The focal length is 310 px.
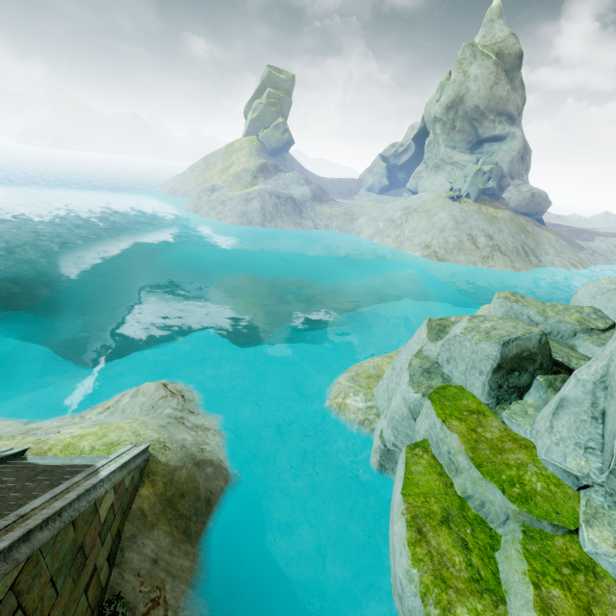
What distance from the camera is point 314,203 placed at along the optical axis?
48.1m

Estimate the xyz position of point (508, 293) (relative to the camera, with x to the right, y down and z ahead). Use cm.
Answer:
(709, -53, 1088)

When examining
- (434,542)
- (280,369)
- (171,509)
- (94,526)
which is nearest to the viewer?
(94,526)

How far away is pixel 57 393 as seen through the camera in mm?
11031

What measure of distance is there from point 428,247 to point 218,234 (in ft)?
85.0

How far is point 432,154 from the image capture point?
50.8m

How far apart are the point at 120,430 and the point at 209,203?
136 ft

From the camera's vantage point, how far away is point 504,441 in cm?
634

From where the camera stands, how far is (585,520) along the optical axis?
5.04 meters

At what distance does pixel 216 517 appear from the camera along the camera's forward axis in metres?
7.65

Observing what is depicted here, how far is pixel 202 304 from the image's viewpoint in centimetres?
3272

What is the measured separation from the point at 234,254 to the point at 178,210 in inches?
1061

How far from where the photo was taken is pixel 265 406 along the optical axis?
11.6 m

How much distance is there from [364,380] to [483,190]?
39170mm

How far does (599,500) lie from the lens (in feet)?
17.1

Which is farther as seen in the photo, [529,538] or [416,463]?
[416,463]

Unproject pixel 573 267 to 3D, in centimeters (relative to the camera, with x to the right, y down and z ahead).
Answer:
(3403, -525, 3953)

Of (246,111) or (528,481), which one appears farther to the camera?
(246,111)

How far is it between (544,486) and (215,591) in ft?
22.5

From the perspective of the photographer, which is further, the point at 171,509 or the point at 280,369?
the point at 280,369

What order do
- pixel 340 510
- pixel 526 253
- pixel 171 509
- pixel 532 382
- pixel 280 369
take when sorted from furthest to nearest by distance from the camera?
pixel 526 253, pixel 280 369, pixel 340 510, pixel 532 382, pixel 171 509

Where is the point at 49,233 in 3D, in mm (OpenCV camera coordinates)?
(-45624, -13169, 54375)

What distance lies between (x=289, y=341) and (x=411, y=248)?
22757mm
